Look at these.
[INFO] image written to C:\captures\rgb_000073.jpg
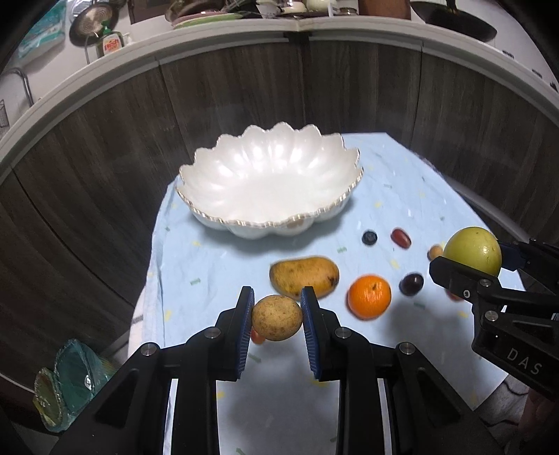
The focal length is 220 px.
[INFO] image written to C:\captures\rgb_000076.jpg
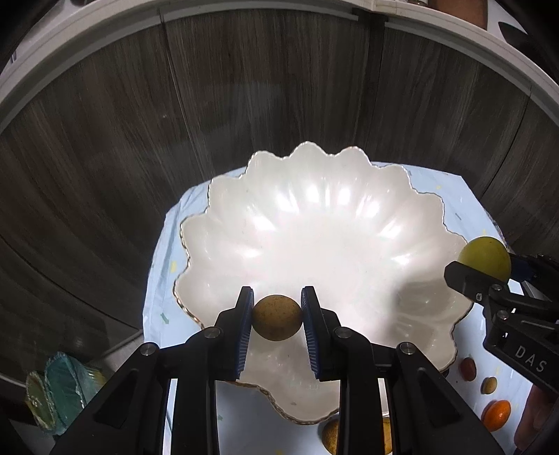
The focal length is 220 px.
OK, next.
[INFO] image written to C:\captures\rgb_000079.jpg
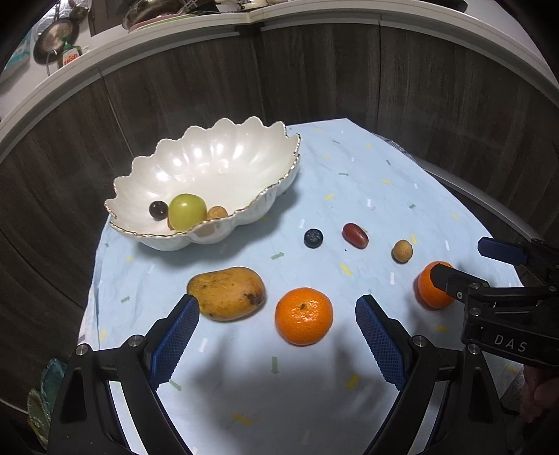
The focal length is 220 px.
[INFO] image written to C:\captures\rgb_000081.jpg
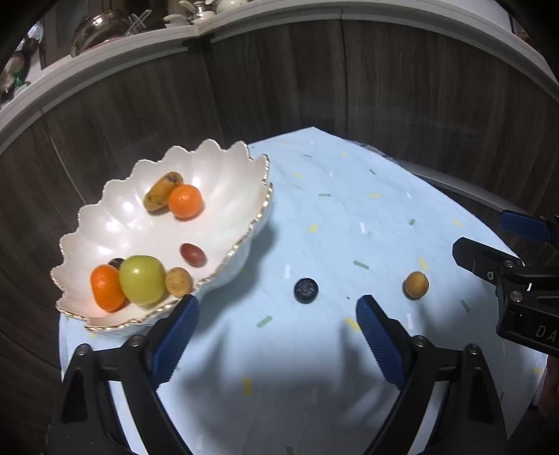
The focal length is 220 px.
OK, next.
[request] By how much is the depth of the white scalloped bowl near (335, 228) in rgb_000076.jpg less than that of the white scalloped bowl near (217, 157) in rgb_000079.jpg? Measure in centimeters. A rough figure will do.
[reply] 10 centimetres
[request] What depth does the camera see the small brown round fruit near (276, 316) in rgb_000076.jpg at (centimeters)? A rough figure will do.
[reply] Approximately 10 centimetres
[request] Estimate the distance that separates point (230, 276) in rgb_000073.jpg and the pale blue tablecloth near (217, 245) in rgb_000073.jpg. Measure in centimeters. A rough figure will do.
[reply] Approximately 6 centimetres
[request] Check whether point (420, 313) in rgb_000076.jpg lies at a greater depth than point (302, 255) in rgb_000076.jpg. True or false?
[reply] False
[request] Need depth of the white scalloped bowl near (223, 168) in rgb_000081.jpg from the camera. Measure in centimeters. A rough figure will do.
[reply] Approximately 28 centimetres
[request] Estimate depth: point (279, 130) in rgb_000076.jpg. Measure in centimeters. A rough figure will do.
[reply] Approximately 39 centimetres
